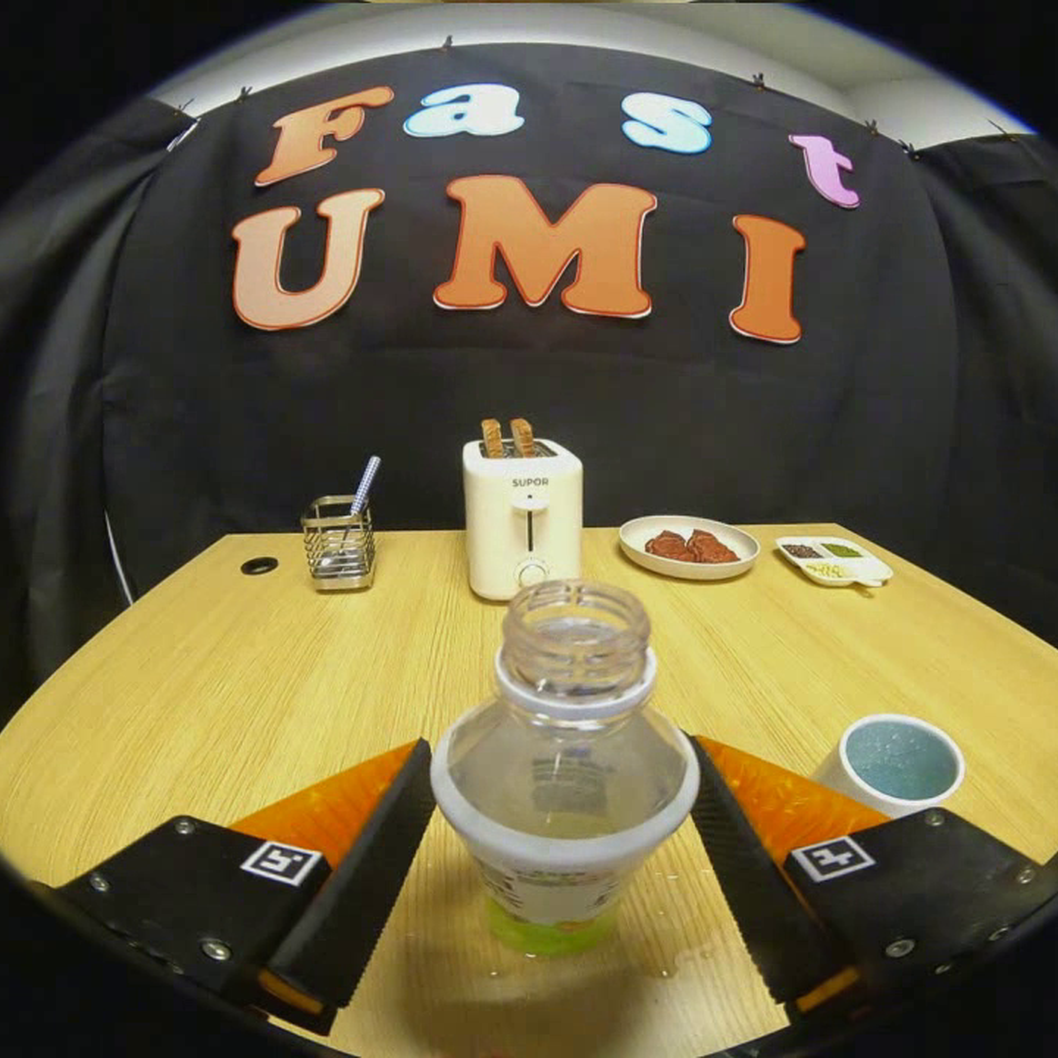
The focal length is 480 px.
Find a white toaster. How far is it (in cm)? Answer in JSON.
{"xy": [520, 487], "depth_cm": 41.9}
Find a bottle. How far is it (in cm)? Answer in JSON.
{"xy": [566, 769], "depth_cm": 9.2}
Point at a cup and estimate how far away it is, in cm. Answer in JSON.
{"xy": [892, 769], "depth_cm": 19.7}
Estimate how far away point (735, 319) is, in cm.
67.4
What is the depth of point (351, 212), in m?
0.511
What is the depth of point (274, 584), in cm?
45.8
